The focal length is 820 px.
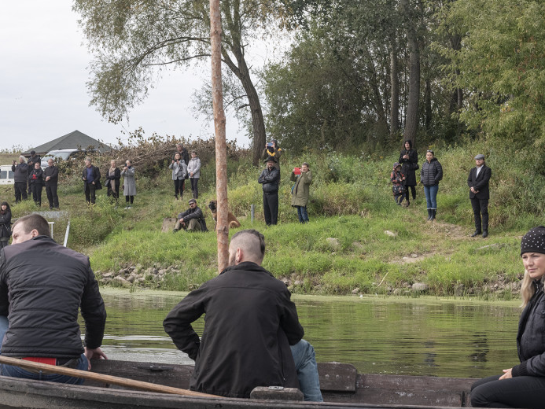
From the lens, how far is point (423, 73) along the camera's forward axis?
3535 centimetres

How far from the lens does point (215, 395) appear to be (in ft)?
17.9

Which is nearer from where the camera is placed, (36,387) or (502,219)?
(36,387)

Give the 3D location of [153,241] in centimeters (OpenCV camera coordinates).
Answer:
(-323, 100, 2254)

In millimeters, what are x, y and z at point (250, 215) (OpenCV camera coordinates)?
(-643, 314, 24231)

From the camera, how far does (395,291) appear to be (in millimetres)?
16989

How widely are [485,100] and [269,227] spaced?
25.0ft

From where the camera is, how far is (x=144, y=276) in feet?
67.7

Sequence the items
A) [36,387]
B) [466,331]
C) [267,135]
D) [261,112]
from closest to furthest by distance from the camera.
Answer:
[36,387] < [466,331] < [261,112] < [267,135]

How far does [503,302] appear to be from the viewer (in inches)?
608

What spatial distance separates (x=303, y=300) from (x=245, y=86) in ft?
53.6

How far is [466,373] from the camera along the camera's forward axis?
7.95 m

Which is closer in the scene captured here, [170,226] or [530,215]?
[530,215]

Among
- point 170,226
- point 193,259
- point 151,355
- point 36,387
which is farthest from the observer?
point 170,226

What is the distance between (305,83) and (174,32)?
24.4 ft

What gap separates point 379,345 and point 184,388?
3728mm

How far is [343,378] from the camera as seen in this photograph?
6618mm

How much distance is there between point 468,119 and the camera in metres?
24.5

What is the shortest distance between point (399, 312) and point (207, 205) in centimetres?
1317

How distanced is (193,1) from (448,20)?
377 inches

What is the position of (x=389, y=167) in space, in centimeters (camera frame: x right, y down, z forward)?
(395, -123, 2773)

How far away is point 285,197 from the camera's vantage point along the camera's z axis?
24294mm

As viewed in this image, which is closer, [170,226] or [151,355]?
[151,355]
